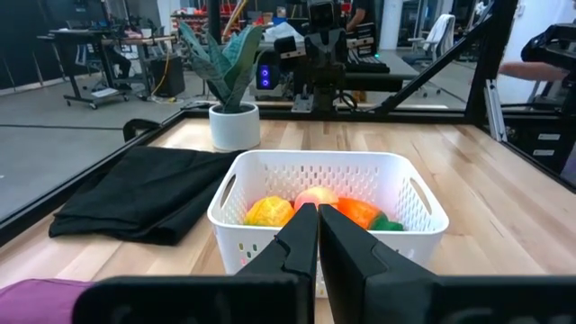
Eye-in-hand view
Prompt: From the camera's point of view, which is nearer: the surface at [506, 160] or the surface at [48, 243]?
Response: The surface at [48, 243]

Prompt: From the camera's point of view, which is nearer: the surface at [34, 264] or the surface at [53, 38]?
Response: The surface at [34, 264]

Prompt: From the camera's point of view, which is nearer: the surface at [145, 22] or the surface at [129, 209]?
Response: The surface at [129, 209]

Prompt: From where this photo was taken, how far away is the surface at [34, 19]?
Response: 396.8 centimetres

